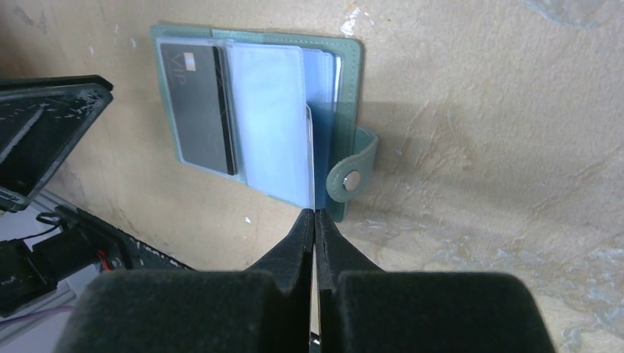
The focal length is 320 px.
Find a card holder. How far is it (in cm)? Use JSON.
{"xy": [313, 176], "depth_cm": 18.0}
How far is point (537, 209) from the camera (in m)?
0.138
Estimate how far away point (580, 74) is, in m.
0.112
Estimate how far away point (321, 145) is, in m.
0.174
